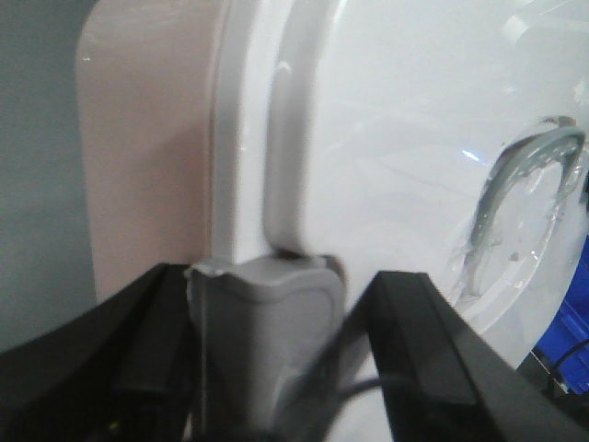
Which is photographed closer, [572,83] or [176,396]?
[176,396]

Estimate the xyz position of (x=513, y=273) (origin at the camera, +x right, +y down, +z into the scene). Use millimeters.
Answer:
(120, 38, 236)

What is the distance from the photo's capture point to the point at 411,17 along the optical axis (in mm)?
98

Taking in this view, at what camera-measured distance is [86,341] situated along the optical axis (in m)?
0.08

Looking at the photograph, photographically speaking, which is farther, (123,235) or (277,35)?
(123,235)

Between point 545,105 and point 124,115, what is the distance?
0.489ft

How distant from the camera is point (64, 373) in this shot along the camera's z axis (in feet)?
0.21

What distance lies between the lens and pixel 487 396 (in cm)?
6.7

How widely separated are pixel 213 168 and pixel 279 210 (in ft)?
0.05

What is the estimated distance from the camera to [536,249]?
9.60 inches

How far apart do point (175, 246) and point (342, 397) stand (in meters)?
0.07

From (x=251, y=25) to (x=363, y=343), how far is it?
8.3 centimetres

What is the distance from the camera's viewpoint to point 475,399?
6.7 cm

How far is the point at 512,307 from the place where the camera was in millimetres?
267

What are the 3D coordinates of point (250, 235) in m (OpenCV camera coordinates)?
(-0.007, 0.007, 0.095)

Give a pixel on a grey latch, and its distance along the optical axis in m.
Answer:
(275, 295), 0.088 m

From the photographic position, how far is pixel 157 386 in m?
0.07

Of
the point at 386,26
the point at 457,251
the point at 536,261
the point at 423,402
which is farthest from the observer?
the point at 536,261
